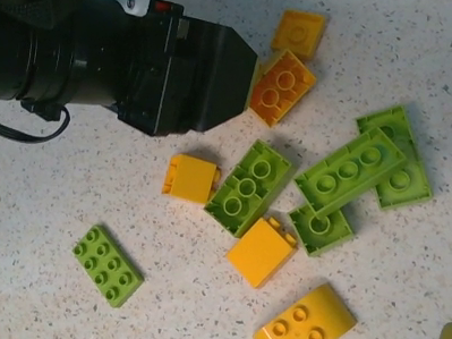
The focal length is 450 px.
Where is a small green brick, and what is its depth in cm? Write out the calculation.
Position in the image: (322, 232)
Edge pixels: (299, 235), (342, 214)
Size in the image = √((342 - 299)² + (235 - 214)²) = 48 px
Physical size ≈ 3.1 cm
Distance from the camera = focal length × physical size / size in the image = 450 × 3.1 / 48 = 29.1 cm
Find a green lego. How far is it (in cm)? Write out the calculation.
Position in the image: (367, 159)
Edge pixels: (307, 199), (393, 144)
Size in the image = √((393 - 307)² + (199 - 144)²) = 102 px
Physical size ≈ 6.3 cm
Distance from the camera = focal length × physical size / size in the image = 450 × 6.3 / 102 = 27.8 cm
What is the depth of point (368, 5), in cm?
32.2
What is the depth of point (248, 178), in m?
0.316
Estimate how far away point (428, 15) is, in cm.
30.4
